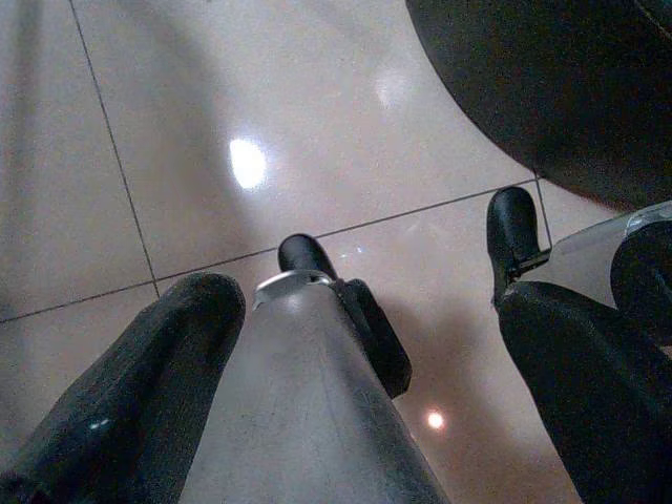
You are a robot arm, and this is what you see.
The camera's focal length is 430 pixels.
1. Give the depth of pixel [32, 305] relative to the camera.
55.3cm
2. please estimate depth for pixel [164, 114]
55.4cm
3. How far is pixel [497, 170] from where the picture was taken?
57.2cm
